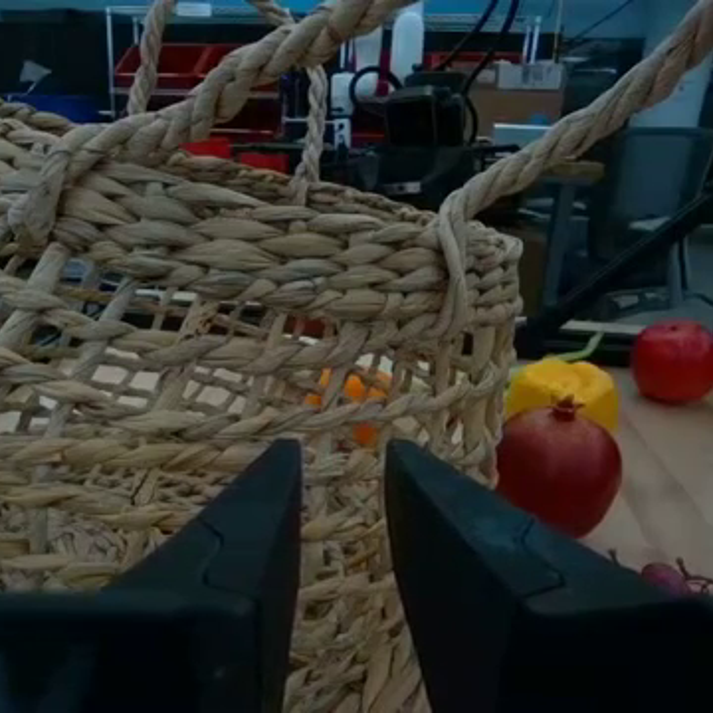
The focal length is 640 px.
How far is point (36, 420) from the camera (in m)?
0.183
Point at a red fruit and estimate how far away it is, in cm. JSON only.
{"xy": [678, 357], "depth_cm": 62.0}
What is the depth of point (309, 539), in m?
0.198
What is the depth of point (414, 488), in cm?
8.7
